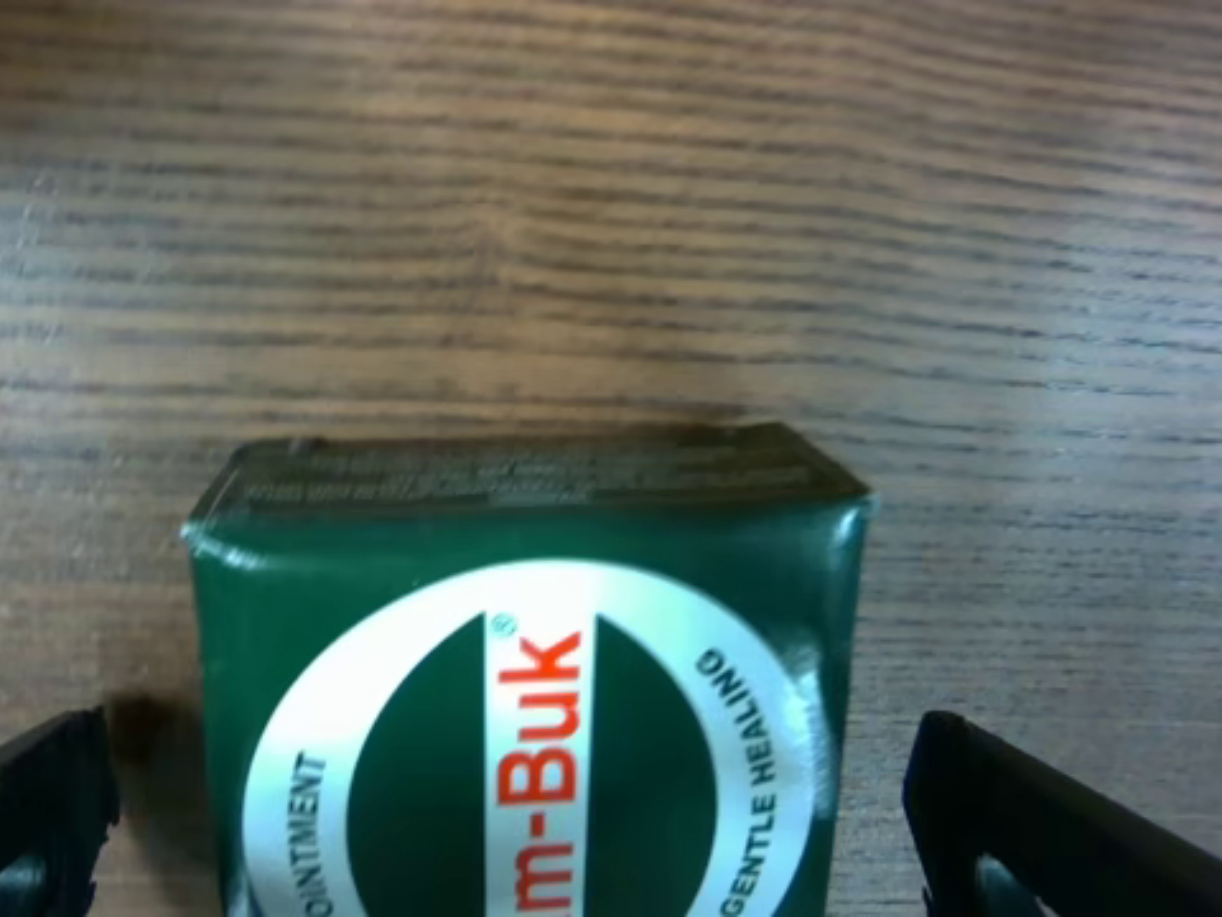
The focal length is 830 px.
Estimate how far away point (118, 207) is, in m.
0.092
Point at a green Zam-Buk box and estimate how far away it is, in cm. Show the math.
Position in the image: (528, 622)
Edge pixels: (204, 671), (846, 671)
Size in pixels = 846 - 204 = 642 px
Real size ≈ 6.2 cm
Distance = focal length * real size / size in pixels = 830 * 6.2 / 642 = 8.0 cm
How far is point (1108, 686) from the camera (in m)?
0.118
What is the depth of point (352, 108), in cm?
9.2
